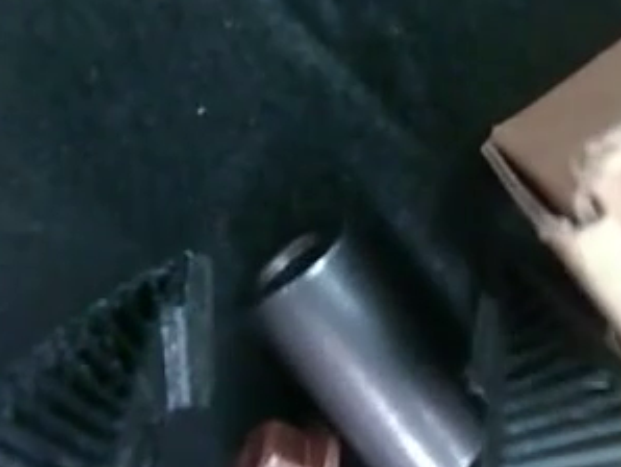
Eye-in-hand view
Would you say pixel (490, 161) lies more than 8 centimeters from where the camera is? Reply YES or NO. YES
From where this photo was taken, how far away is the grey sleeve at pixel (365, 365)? about 13.7 centimeters
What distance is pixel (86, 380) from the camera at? about 10.4 centimeters
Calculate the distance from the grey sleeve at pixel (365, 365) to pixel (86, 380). about 4.6 centimeters
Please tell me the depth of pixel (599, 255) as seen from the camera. about 10.8 centimeters
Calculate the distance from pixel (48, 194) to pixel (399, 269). about 5.5 centimeters
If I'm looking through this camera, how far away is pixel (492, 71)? about 13.9 centimeters
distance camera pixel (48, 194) about 14.3 centimeters
